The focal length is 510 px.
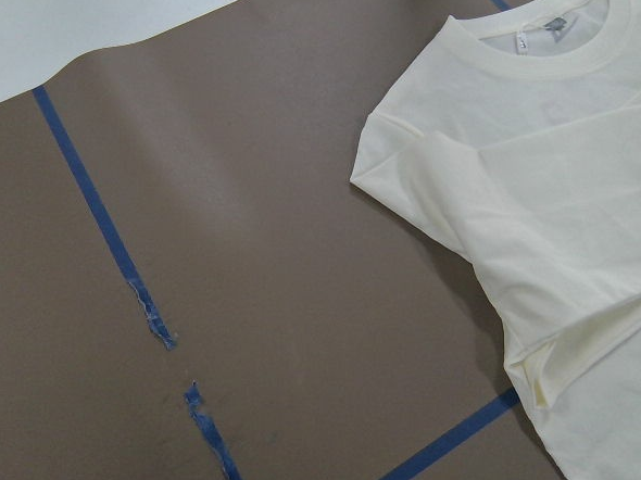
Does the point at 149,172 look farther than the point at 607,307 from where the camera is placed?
Yes

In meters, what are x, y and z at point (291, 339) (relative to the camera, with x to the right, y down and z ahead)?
(-0.020, 0.068, 0.343)

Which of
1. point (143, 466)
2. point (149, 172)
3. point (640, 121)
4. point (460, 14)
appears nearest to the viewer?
point (143, 466)

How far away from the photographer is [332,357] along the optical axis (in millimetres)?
338

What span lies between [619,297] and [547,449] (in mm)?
118

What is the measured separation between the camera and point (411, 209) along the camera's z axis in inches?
14.88

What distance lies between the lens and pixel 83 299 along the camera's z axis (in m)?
0.350

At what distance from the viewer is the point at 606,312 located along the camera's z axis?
34.9 cm

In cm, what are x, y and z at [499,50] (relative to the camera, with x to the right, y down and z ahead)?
(15.6, -16.6, 44.6)

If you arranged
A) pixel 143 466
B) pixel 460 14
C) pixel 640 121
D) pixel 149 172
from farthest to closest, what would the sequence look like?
pixel 460 14 → pixel 640 121 → pixel 149 172 → pixel 143 466

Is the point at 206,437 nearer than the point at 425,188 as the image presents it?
Yes

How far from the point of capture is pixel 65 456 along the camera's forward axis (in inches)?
12.22

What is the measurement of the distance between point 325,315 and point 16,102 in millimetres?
310

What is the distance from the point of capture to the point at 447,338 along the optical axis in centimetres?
34.7

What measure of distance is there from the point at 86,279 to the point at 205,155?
128 millimetres

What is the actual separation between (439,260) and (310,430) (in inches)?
5.90

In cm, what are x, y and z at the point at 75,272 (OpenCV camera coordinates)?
(-17.5, 2.3, 35.7)

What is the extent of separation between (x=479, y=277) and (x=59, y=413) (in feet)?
0.958

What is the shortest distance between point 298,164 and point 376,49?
0.136m

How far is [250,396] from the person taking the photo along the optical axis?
0.327m

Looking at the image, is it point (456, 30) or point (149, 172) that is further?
point (456, 30)

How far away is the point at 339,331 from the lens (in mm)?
346

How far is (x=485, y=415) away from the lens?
1.073 ft
